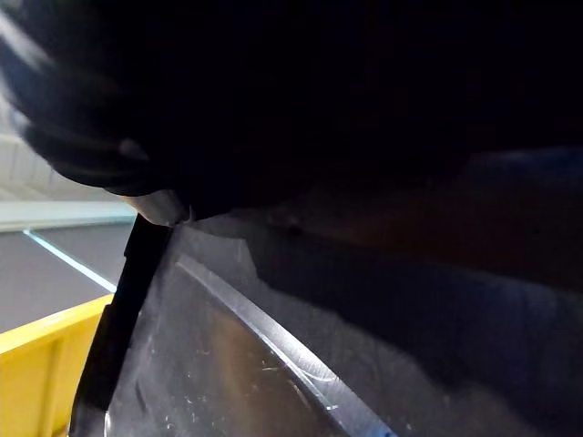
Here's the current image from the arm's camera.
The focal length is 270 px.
measured depth of pixel (199, 272): 11 cm
distance from pixel (199, 272) to pixel (416, 206): 8 cm
Distance (pixel (451, 209), pixel (388, 337)): 3 cm
nearer item, pixel (144, 348) vs pixel (416, 206): Pixel (416, 206)
pixel (297, 311) ↔ pixel (337, 203) distance: 3 cm
pixel (337, 203) depth from viewpoint: 8 cm
